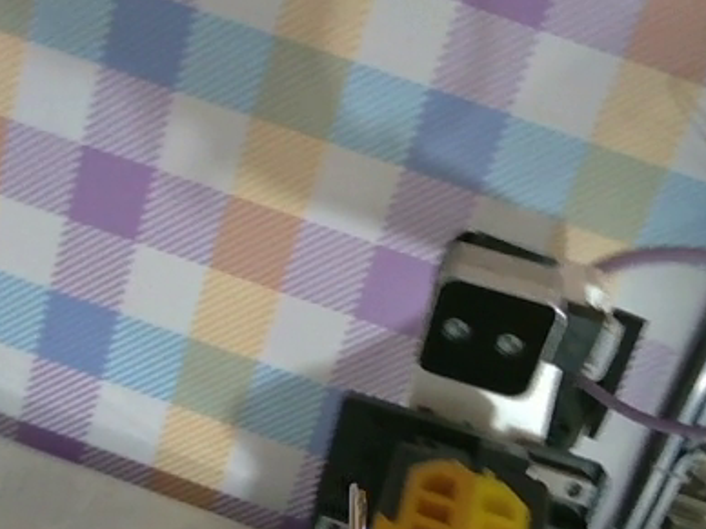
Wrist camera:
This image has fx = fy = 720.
- distance from camera to the surface at (x=242, y=419): 84.9 cm
- distance from camera to the surface at (x=688, y=73): 75.4 cm
- distance from camera to the surface at (x=686, y=51): 75.1 cm
- distance from camera to the surface at (x=242, y=164): 80.6 cm
- distance from camera to the surface at (x=84, y=142): 81.8 cm
